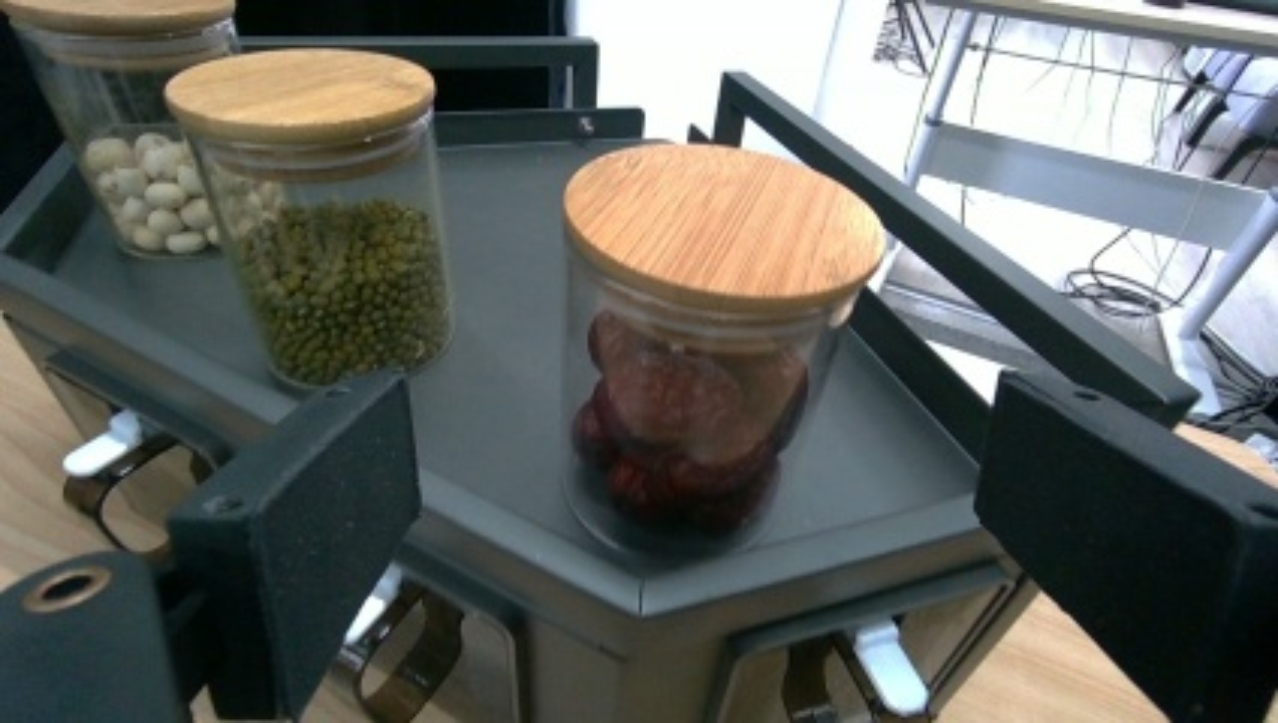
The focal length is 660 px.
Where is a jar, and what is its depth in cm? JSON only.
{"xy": [302, 122], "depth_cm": 14.9}
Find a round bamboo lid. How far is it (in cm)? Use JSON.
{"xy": [712, 224], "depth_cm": 12.9}
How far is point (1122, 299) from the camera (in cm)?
177.2
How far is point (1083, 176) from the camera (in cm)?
155.8
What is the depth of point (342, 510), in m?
0.075
